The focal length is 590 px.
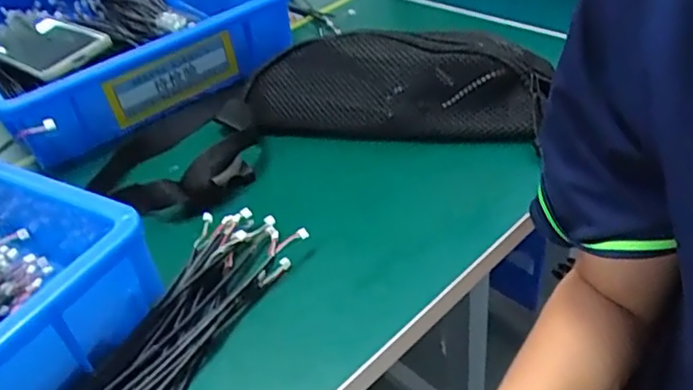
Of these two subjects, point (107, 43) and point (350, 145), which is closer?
point (350, 145)

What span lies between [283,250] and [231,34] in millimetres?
300

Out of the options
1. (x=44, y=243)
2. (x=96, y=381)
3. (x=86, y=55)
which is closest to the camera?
(x=96, y=381)

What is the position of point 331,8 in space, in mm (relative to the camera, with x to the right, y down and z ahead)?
(-19, -231, 725)

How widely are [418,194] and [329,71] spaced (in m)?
0.14

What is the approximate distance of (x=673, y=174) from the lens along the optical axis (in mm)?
253

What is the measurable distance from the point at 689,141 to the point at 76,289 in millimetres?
299

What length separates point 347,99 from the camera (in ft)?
1.61

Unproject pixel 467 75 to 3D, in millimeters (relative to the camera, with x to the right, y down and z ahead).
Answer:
(96, -95, 466)

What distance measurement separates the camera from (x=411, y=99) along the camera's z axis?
1.561 feet

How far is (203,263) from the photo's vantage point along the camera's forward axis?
0.38 metres

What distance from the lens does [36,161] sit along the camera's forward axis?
52.9 cm

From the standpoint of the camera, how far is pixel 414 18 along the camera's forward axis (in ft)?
2.50

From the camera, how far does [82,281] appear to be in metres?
0.31

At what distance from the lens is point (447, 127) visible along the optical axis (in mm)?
469

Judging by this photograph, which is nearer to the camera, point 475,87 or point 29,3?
point 475,87

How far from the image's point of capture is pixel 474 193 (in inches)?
17.20

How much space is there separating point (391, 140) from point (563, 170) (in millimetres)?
192

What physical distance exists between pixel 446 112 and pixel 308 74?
12.4cm

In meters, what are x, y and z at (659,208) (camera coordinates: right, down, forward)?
(0.150, 0.006, 0.282)

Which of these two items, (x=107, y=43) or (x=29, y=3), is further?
(x=29, y=3)

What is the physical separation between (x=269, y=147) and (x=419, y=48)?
15.3 centimetres

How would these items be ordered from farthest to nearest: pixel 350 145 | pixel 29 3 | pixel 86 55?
pixel 29 3 > pixel 86 55 > pixel 350 145
